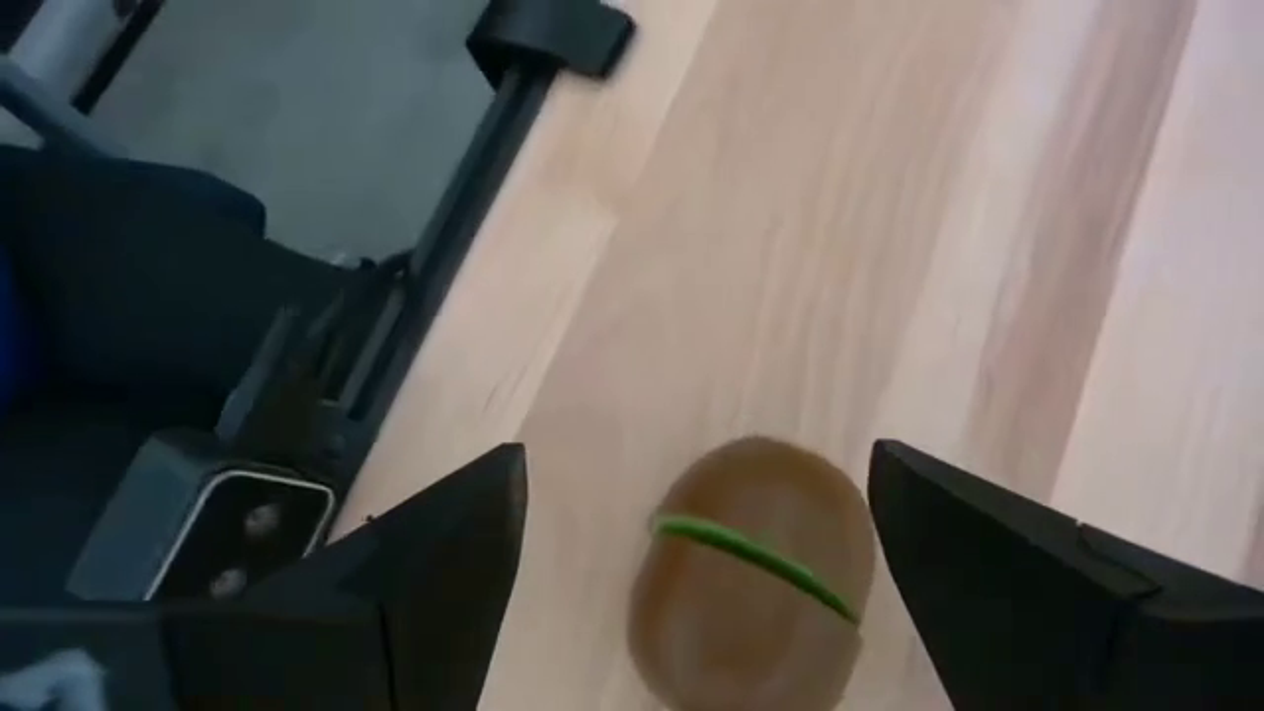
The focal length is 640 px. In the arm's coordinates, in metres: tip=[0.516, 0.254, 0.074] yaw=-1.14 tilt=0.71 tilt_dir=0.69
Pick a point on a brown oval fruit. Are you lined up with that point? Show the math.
Brown oval fruit: at (743, 648)
Spot straight below the gripper: (715, 489)
Gap right in the image ≈ 0.005 m
Gap up in the image ≈ -0.031 m
Image right, in the arm's axes = (cos(yaw), sin(yaw)) = (cos(-1.14), sin(-1.14)) = (0.418, -0.909)
Image up, in the arm's axes = (-sin(yaw), cos(yaw)) = (0.909, 0.418)
Move = gap right × image right + gap up × image up = 0.005 × (0.418, -0.909) + (-0.031) × (0.909, 0.418) = (-0.026, -0.018) m
Goal = tip + move = (0.516, 0.254) + (-0.026, -0.018) = (0.490, 0.236) m
Length of the move = √((-0.026)² + (-0.018)²) = 0.032 m
Lined up (within 0.02 m)? 0.032 ≥ 0.02, so no
